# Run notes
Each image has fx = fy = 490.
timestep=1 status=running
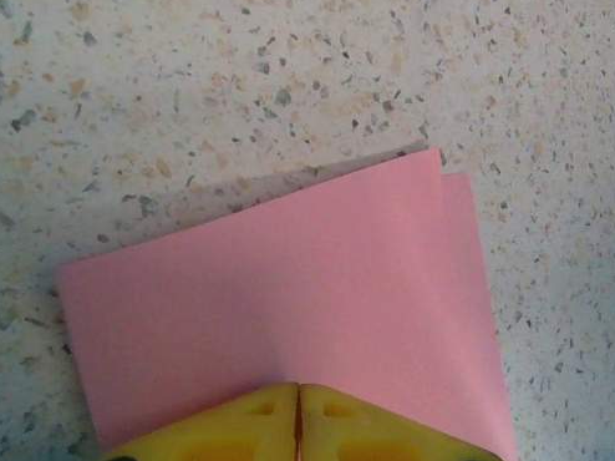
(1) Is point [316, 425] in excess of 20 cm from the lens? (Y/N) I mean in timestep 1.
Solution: N
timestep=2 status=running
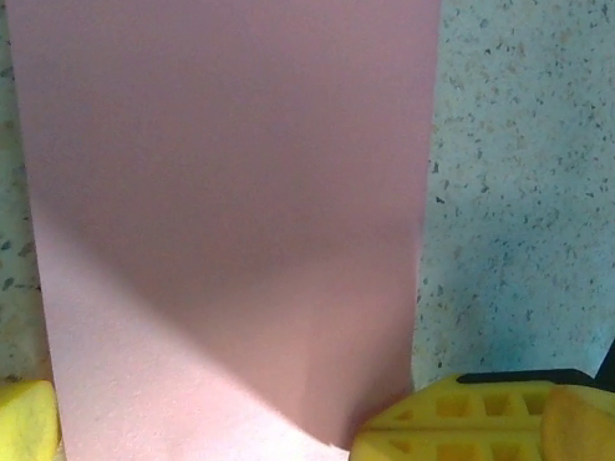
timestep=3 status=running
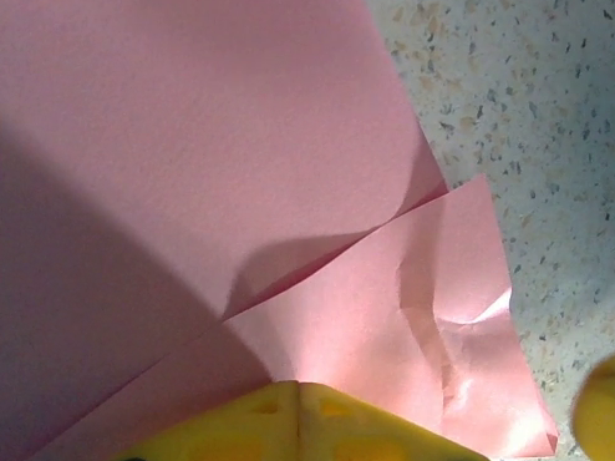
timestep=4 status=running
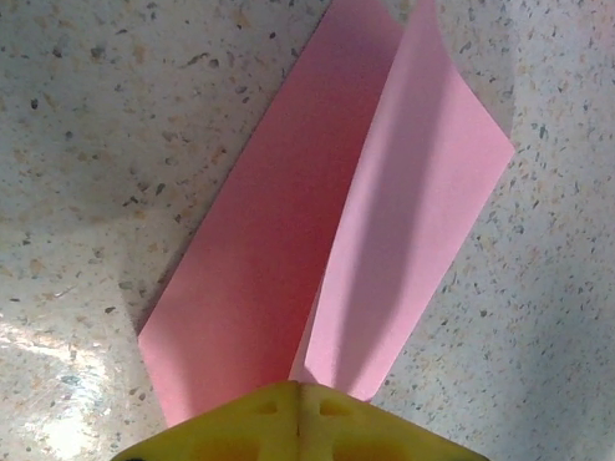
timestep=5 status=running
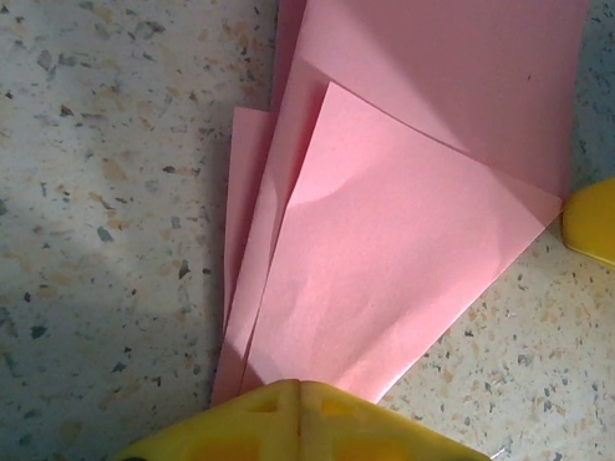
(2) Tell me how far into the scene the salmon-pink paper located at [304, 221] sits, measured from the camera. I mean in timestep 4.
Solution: 14 cm, roughly.
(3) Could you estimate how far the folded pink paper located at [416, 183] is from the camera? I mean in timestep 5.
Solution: 12 cm, roughly.
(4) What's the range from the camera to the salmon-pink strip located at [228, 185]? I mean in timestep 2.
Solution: Looks like 11 cm.
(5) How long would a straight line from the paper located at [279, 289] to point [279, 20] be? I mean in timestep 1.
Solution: 6 cm or so.
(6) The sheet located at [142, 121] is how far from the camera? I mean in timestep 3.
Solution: 7 cm, roughly.
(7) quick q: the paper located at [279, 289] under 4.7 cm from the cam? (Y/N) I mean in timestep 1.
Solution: N
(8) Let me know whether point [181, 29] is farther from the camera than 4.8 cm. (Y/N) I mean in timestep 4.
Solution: Y
